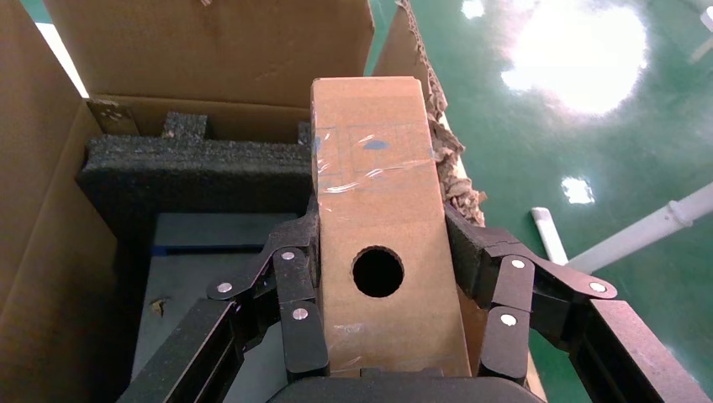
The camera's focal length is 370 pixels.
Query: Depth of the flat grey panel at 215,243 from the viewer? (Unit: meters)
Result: ~0.413 meters
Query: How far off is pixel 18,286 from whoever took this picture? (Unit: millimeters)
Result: ~264 millimeters
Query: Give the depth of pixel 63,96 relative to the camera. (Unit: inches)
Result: ~13.2 inches
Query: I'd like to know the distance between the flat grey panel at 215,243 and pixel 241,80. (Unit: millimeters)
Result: ~181 millimeters
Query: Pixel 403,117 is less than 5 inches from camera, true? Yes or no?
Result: no
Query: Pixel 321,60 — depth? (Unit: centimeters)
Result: ~37.4 centimeters
